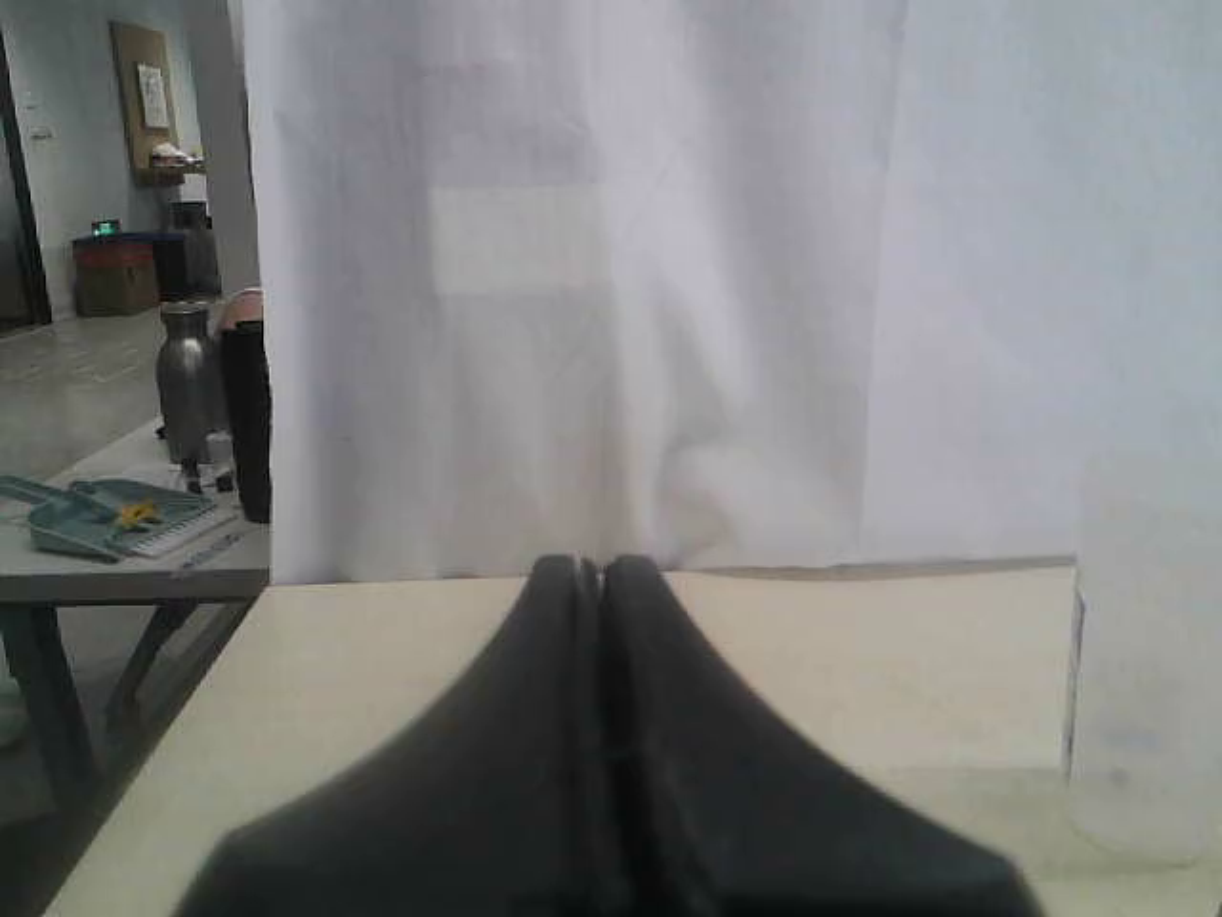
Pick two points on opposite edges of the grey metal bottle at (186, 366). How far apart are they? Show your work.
Real span ≈ 17.0 cm
Edges: (179, 305), (198, 459)
Span in the image = sqrt((198 - 179)^2 + (459 - 305)^2) = 155 px
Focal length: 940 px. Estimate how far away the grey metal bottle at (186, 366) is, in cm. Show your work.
Distance from the camera = focal length * real span / span in the image = 940 * 17.0 / 155 = 103.1 cm
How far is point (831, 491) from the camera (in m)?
0.69
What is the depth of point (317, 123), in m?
0.63
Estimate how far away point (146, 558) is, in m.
0.79
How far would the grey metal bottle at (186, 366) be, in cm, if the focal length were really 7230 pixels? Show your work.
Distance from the camera = focal length * real span / span in the image = 7230 * 17.0 / 155 = 793.0 cm
